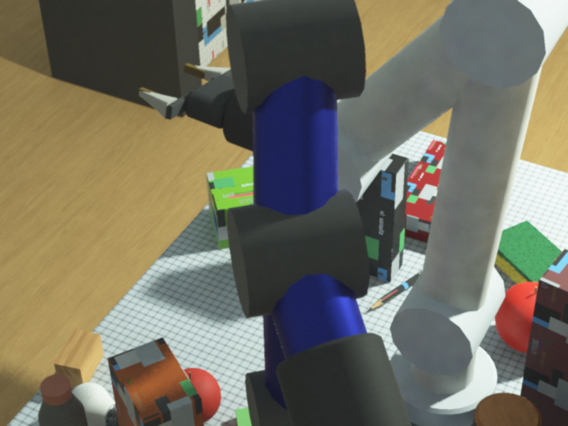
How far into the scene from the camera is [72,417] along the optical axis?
1192mm

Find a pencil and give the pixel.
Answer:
(396, 291)

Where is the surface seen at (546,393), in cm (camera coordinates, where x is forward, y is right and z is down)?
(124.7, 27.6, 19.0)

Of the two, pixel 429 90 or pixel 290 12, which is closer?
pixel 290 12

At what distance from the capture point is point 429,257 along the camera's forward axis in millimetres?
1199

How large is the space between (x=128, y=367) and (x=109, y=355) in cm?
23.2

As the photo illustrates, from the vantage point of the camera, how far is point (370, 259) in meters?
1.480

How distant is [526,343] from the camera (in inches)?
53.23

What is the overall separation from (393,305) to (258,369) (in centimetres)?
19.4

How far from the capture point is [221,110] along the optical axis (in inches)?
47.17

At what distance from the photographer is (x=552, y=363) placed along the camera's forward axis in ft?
3.990

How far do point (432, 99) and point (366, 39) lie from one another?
2067 mm

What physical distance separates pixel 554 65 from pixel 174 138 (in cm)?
98.1

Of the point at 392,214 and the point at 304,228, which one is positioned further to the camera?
the point at 392,214

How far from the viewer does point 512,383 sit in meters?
1.356

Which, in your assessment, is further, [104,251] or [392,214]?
[104,251]

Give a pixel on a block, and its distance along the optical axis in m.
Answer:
(79, 357), 1.353 m

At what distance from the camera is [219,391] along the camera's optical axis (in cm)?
130.4

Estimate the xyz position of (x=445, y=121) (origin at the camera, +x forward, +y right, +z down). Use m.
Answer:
(2.817, 0.384, -0.218)
